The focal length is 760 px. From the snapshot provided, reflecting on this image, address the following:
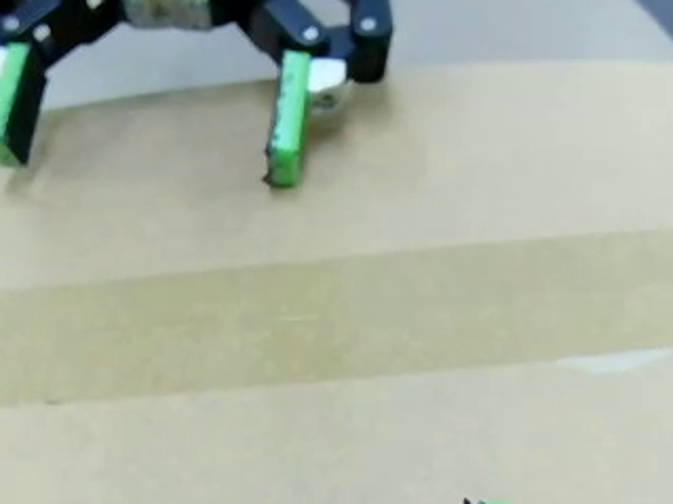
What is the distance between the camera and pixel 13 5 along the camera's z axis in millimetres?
254

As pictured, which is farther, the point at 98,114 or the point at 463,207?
the point at 98,114

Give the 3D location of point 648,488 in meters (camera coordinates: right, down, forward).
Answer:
(0.072, 0.050, 0.158)

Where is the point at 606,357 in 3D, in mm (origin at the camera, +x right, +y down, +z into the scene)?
(69, 25, 185)

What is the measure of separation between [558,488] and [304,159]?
0.13 meters

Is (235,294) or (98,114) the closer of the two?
(235,294)

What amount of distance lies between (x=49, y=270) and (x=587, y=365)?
15.1cm

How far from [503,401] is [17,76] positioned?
18.0cm

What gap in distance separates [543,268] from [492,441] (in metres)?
0.06

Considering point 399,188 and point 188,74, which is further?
point 188,74

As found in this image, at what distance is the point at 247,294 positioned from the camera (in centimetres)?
20.4

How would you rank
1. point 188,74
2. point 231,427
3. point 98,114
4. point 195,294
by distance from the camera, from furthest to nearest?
point 188,74 > point 98,114 > point 195,294 > point 231,427

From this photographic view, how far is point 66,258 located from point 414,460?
0.389 ft

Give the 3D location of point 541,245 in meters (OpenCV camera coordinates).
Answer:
(0.059, -0.003, 0.217)

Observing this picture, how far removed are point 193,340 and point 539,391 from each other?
87 mm

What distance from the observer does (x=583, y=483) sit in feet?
0.52

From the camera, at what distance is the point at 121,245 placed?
0.22m

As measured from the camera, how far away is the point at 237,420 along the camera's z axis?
0.17 meters

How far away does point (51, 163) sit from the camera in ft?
0.83

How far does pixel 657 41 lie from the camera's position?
53.5 cm

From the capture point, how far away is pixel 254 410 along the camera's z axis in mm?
177

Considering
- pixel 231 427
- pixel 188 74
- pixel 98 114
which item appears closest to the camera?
pixel 231 427

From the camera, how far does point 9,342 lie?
0.19 m
